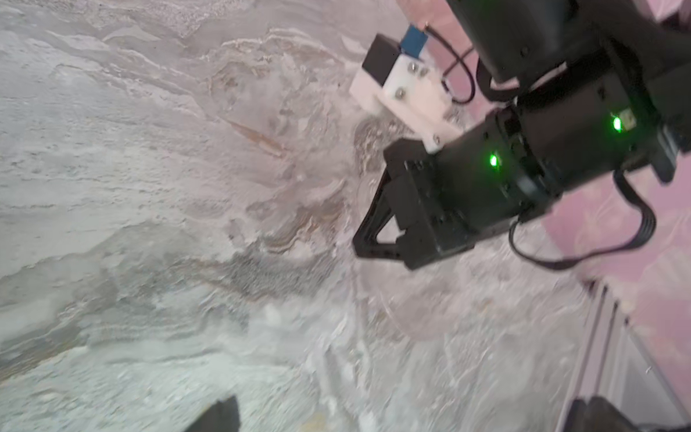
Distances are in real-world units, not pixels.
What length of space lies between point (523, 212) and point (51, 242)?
10.54 inches

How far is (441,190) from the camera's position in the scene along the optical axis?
0.719 ft

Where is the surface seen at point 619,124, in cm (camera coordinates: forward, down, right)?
(15.2, -3.7, 12.0)

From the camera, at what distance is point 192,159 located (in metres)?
0.31

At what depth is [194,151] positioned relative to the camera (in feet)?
1.04

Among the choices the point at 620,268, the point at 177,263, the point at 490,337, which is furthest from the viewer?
the point at 620,268

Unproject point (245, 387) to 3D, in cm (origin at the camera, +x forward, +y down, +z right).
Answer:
(27.5, 10.3, -6.2)

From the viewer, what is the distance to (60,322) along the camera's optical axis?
245 millimetres

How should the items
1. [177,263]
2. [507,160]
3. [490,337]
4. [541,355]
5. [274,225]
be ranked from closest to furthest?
[507,160], [177,263], [274,225], [490,337], [541,355]

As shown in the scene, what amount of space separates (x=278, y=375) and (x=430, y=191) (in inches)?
6.47

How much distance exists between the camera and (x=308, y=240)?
0.34 meters

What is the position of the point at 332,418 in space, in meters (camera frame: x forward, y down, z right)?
(0.294, 0.135, -0.007)

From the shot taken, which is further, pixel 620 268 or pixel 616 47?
pixel 620 268

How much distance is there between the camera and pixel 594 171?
16.9 cm

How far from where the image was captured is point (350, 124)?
0.41 meters

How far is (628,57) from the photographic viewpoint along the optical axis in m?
0.15

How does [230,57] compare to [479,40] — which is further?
[230,57]

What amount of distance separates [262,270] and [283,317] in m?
0.04

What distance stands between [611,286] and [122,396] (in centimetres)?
63.1

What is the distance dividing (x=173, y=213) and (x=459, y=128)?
205 millimetres

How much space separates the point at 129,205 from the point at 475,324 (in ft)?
1.04

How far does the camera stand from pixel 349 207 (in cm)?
37.1

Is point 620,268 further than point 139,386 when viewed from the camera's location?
Yes
